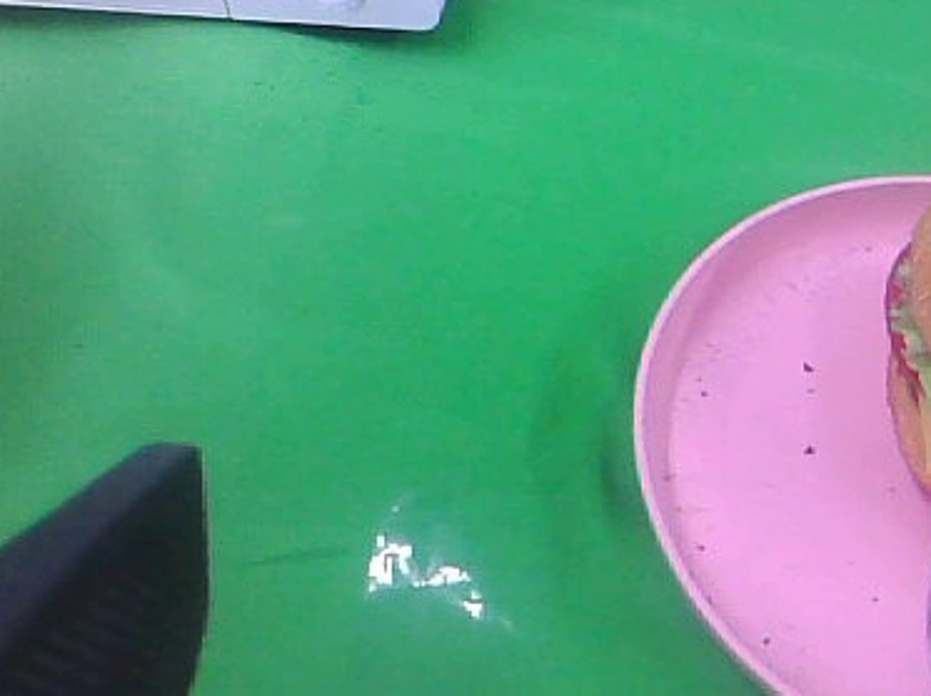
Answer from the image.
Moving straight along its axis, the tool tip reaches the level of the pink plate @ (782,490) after 25.4cm.
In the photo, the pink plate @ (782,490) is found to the right of the gripper.
